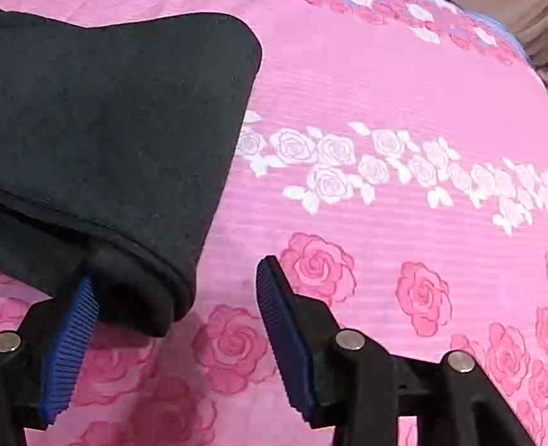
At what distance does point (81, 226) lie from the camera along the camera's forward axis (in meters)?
0.11

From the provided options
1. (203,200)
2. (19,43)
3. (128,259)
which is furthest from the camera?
(19,43)

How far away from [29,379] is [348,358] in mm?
65

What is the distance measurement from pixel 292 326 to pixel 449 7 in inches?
20.72

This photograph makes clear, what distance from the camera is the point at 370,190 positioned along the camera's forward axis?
0.681 feet

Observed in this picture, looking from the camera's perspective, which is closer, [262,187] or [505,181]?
[262,187]

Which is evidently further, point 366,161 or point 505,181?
point 505,181

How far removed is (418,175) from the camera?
226 mm

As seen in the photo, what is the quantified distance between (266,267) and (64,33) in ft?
0.59

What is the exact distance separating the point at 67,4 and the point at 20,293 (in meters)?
0.25

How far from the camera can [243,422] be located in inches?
4.97

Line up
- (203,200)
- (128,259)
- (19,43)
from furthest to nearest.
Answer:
(19,43), (203,200), (128,259)

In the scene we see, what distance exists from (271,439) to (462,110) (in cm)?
28.5

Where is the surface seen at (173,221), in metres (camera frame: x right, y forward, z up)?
(-0.033, 0.128, 0.000)

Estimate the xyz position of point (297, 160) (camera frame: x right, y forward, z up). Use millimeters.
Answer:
(13, 205, 32)

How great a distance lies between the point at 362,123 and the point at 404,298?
117mm

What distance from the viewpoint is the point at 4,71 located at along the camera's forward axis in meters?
0.15

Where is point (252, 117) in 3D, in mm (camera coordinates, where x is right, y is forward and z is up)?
(-11, 217, 60)

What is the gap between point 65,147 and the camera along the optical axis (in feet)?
0.43

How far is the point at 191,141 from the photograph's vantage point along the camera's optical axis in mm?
150

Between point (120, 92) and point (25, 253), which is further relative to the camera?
point (120, 92)

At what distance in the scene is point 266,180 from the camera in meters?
0.19

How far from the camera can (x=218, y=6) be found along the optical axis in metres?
0.29
